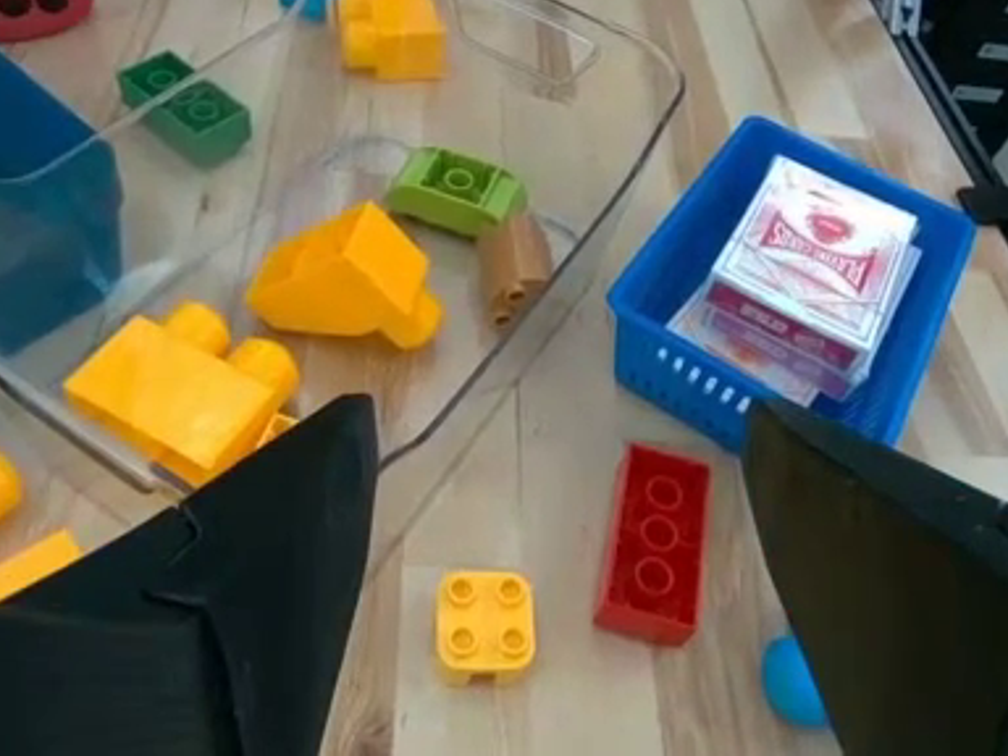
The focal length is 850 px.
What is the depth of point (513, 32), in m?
0.529
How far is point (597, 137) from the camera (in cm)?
47.3
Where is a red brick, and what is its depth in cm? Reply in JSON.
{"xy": [654, 539], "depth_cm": 30.4}
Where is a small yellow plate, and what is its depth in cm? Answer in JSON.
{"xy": [486, 618], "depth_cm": 27.6}
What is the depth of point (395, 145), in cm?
44.8
